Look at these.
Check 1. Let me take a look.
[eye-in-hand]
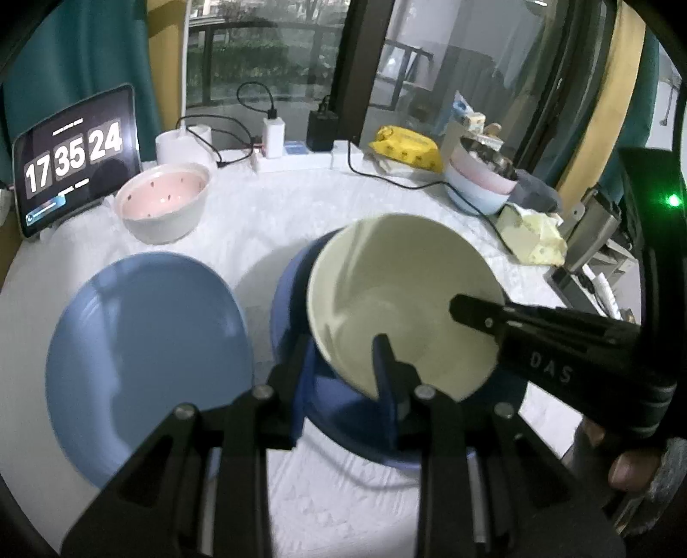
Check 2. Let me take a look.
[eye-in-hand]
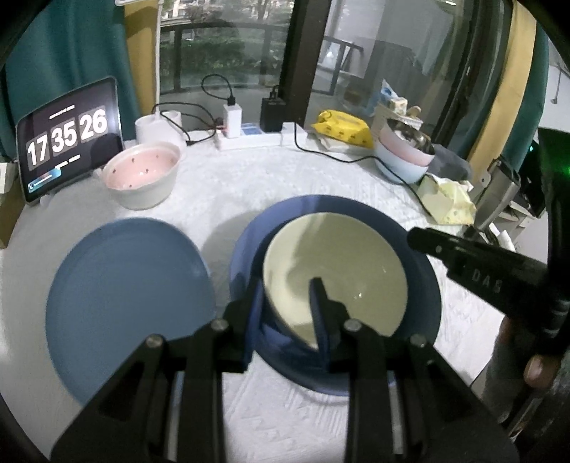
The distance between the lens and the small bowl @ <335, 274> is 0.20 m.
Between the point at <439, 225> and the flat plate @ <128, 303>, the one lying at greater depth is the point at <439, 225>.
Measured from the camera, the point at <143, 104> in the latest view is 0.32 m away.
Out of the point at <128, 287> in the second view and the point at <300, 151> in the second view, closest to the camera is the point at <128, 287> in the second view.
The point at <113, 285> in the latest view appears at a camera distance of 0.17 m.
